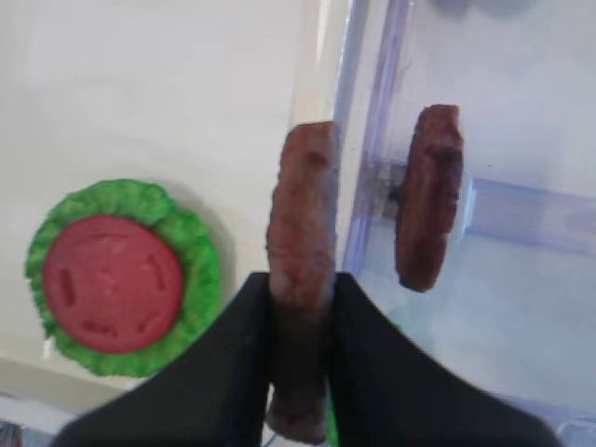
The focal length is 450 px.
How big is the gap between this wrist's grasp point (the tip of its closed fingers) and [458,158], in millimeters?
94

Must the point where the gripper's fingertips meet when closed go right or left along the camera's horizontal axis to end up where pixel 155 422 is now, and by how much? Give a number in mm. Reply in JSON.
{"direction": "left", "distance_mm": 17}

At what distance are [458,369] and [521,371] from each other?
0.035 meters

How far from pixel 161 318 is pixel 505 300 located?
0.661 feet

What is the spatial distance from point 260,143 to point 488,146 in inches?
5.30

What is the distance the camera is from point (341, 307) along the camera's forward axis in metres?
0.098

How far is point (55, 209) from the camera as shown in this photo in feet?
0.909

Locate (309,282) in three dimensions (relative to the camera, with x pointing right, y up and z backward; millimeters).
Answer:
(2, -16, -100)

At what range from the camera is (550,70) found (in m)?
0.258

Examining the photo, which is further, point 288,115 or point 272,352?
point 288,115

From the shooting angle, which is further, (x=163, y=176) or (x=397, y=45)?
(x=163, y=176)

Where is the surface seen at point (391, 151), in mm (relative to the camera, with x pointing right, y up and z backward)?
(55, 35, -273)

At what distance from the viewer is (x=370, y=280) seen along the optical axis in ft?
0.918

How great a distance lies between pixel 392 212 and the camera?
0.275 metres

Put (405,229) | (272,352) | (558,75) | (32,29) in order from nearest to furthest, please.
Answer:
(272,352) → (405,229) → (558,75) → (32,29)

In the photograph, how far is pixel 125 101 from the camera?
0.288 meters

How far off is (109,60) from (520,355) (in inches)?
12.11

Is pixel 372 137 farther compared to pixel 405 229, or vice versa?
pixel 372 137

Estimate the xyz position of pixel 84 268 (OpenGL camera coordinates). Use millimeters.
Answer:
(-127, -35, -268)

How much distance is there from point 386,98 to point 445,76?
0.117 ft

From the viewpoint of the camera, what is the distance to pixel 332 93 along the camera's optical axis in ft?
0.894

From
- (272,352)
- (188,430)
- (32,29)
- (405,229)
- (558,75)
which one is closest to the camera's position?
(188,430)

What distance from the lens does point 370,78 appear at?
0.888 feet

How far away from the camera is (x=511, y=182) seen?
0.868 feet

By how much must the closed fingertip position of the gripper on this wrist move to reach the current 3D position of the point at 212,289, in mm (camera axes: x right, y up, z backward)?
(-52, -22, -147)

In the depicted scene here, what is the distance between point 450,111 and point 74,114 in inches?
9.06

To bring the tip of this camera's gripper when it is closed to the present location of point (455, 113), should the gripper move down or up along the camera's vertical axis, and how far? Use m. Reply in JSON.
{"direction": "up", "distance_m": 0.067}
